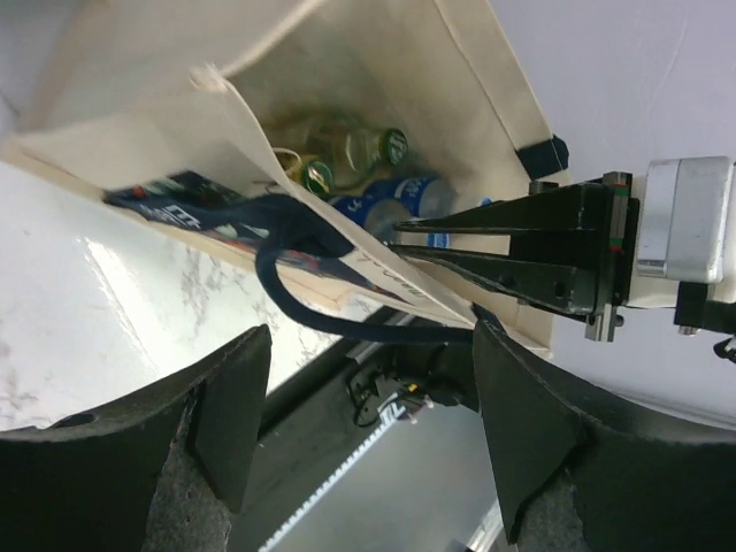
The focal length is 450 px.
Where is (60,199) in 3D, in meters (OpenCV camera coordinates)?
(-0.230, -0.057, 0.326)

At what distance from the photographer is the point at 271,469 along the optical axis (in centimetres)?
48.8

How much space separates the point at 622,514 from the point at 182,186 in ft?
0.765

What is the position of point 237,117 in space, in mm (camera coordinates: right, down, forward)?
(-46, -54, 151)

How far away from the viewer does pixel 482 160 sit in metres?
0.358

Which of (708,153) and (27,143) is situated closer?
(27,143)

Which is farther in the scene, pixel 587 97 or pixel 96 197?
pixel 587 97

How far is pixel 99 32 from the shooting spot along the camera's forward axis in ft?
0.964

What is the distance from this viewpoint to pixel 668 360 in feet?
2.231

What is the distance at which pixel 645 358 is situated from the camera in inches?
27.75

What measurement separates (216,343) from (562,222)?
335 millimetres

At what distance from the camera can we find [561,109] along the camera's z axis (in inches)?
25.07

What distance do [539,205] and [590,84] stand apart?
482mm

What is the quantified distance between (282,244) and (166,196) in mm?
98

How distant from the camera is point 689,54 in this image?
20.35 inches

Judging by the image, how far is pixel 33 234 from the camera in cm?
31.7

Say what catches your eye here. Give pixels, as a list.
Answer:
- dark strap handle (268, 273)

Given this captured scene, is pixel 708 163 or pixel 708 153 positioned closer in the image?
pixel 708 163
